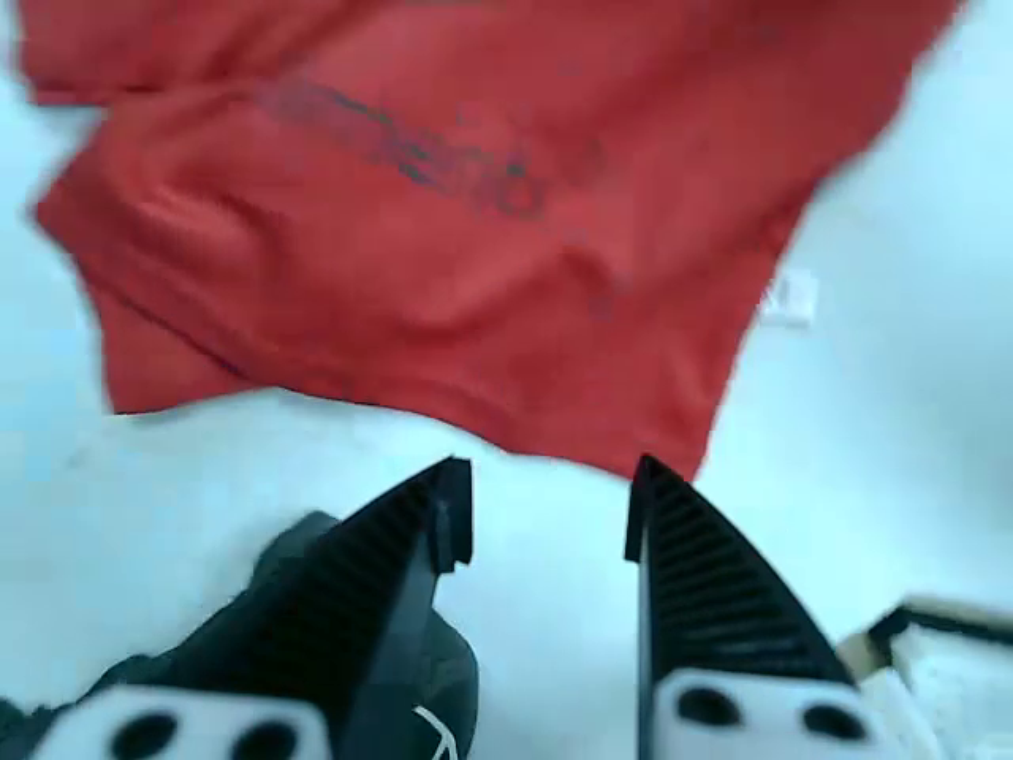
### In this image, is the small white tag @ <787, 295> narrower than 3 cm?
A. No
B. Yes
B

